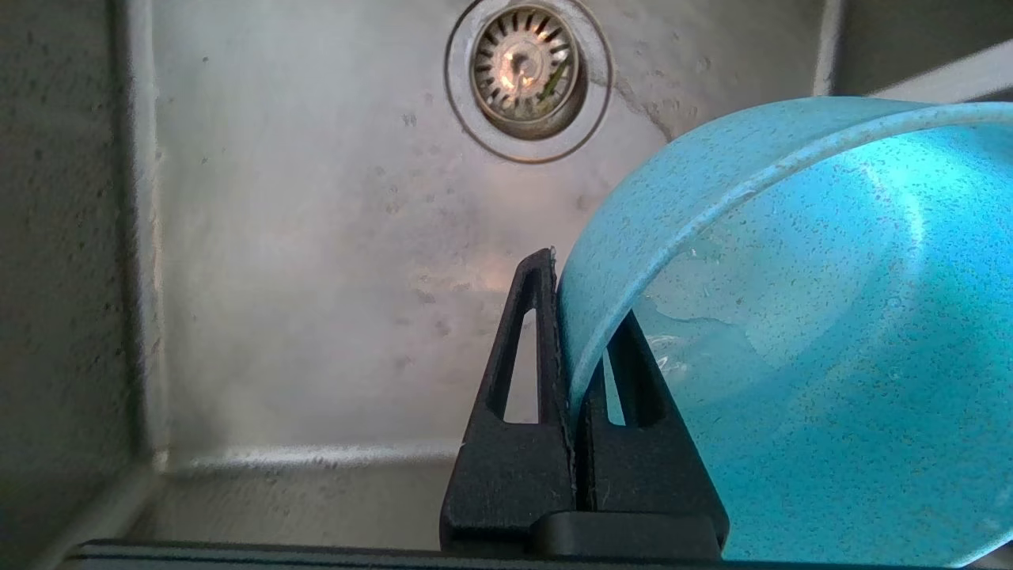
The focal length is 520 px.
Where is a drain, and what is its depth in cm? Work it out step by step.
Position in the image: (525, 70)
Edge pixels: (471, 81), (579, 65)
Size in pixels = sqrt((579 - 471)^2 + (81 - 65)^2) = 109 px
True size: about 7.7 cm
Depth = focal length * true size / size in pixels = 520 * 7.7 / 109 = 36.7 cm
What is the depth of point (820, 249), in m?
0.16
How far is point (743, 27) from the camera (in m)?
0.38
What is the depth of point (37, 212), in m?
0.23
